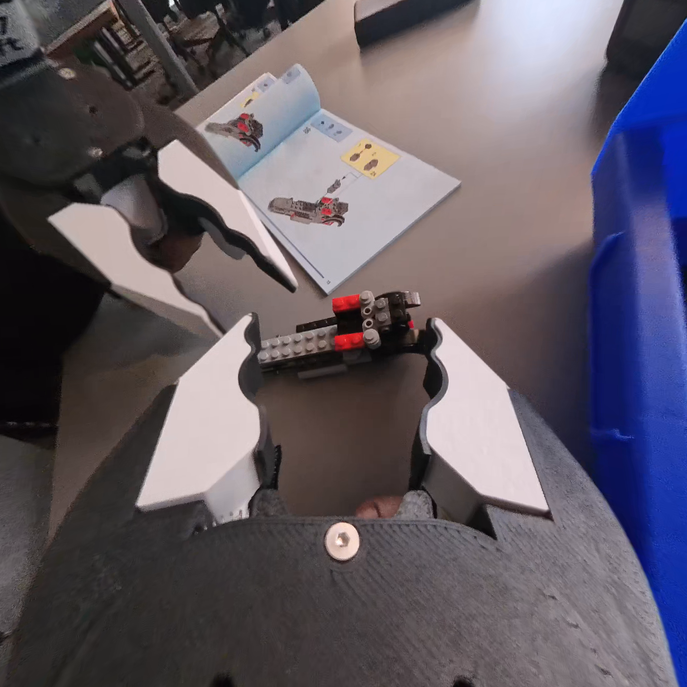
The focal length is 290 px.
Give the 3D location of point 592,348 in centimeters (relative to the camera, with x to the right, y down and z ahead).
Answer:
(10.0, 0.2, 11.6)

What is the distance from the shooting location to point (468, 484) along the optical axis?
2.52 inches

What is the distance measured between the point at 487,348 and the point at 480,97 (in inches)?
8.66

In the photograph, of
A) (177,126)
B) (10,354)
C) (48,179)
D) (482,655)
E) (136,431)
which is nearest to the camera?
(482,655)

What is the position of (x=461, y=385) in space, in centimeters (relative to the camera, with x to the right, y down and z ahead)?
(3.8, 1.3, 9.2)

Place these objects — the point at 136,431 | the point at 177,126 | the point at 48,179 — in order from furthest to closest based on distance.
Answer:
the point at 177,126 → the point at 48,179 → the point at 136,431

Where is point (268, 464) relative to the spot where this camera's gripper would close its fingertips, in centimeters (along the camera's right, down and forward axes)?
(-1.8, 4.7, -7.7)

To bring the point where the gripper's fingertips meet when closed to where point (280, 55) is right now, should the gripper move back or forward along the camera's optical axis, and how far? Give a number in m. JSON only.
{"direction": "forward", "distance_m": 0.240}

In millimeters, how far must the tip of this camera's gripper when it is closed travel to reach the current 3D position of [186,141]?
130

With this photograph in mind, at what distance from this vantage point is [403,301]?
0.498 ft

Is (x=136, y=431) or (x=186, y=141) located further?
(x=186, y=141)

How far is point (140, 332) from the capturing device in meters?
0.263

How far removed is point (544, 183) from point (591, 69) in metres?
0.110

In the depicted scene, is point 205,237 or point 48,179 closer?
point 48,179

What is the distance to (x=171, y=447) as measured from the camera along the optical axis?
0.070 m

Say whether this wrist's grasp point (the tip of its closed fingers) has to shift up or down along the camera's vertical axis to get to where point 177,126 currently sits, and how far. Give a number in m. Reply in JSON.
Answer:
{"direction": "up", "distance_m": 0.106}

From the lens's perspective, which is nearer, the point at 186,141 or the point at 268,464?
the point at 268,464

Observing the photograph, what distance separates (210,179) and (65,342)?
270 mm

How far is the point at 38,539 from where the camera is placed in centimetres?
20.6

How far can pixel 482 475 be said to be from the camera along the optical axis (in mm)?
66

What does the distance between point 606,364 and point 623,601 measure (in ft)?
0.274

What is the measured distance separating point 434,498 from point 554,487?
26 millimetres

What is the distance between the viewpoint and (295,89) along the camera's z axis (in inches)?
11.04

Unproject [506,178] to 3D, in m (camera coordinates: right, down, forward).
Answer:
(0.111, -0.113, 0.197)

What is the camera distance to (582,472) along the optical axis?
0.067 metres

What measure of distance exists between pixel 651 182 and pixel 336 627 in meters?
0.175

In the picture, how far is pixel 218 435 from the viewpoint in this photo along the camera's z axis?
0.073m
